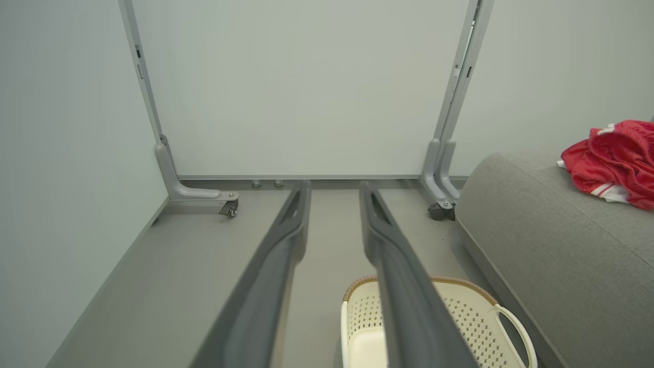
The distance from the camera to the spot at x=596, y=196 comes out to forty-four centimetres.
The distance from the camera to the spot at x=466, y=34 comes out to seventy-seven centimetres.
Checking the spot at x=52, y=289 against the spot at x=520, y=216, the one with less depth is the spot at x=52, y=289.
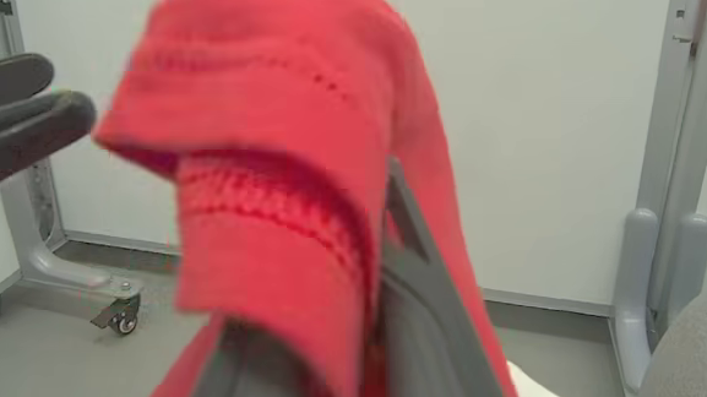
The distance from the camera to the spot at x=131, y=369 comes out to ninety-one centimetres.
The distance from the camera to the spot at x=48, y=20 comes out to ninety-two centimetres.
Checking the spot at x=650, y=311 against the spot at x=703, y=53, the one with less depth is the spot at x=703, y=53.
